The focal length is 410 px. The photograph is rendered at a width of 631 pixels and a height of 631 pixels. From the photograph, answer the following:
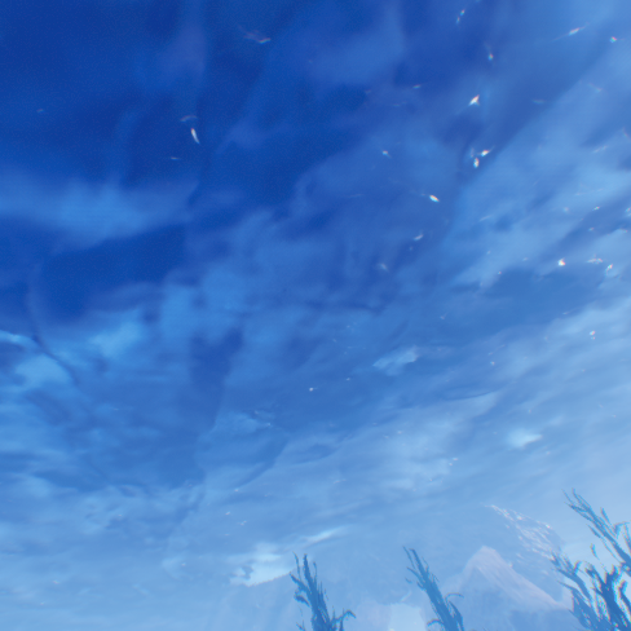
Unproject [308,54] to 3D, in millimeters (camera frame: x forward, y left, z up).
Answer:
(6631, 133, 3891)

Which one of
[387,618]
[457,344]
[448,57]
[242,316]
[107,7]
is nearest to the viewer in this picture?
[107,7]

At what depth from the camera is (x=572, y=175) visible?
9315mm

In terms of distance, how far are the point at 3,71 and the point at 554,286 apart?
12.3m

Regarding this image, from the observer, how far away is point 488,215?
30.8ft

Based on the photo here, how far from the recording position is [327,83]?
22.8ft

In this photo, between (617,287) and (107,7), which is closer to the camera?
(107,7)

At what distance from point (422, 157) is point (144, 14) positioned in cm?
499

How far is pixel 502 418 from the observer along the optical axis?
15475 mm

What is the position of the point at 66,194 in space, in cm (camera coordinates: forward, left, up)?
(686, 415, 198)

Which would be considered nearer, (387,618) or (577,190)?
(577,190)

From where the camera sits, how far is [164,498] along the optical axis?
13.4 m

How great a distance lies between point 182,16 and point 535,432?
17743mm

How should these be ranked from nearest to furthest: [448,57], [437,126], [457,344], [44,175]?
[44,175]
[448,57]
[437,126]
[457,344]

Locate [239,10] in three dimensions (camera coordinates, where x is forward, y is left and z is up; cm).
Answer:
(608, 107, 417)

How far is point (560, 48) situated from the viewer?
7608mm

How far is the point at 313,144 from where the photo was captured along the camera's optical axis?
746 cm

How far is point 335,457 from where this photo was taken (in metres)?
14.4

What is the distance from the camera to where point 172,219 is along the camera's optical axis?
7593mm

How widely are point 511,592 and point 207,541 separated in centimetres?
1195

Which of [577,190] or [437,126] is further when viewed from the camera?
[577,190]

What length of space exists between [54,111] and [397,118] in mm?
5429

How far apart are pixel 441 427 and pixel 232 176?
11.5 meters
